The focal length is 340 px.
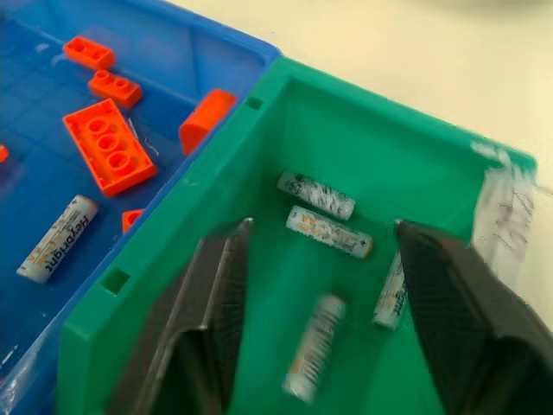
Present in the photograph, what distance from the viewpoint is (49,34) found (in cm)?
25.1

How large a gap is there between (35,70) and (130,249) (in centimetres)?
20.8

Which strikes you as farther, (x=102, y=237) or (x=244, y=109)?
(x=102, y=237)

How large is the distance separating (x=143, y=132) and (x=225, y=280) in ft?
0.59

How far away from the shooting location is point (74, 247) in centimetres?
18.1

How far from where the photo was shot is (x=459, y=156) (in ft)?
0.47

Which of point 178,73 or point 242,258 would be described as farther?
point 178,73

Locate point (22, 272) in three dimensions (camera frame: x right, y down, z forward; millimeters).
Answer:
(-122, 32, 165)

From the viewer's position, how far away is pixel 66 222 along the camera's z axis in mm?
176

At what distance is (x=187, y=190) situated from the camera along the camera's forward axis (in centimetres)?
12.2

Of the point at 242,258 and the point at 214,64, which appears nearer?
the point at 242,258

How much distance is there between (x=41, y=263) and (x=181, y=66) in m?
0.14

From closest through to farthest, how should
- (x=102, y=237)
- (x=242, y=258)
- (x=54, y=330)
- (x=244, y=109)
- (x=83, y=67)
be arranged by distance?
(x=242, y=258)
(x=54, y=330)
(x=244, y=109)
(x=102, y=237)
(x=83, y=67)

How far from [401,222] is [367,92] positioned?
7.9cm

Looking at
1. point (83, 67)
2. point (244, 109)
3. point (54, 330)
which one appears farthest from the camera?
point (83, 67)

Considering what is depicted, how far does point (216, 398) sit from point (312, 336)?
0.11 metres

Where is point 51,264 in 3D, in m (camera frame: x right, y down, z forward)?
(-0.112, 0.029, 0.171)

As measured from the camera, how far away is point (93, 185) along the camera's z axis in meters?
0.20

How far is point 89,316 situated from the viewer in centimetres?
9.5

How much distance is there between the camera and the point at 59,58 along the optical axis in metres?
0.24

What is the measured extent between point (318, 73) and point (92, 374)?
14.3 cm

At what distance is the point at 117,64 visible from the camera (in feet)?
0.79

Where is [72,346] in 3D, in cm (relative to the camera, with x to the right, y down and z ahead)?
(-5.6, 3.8, 9.3)
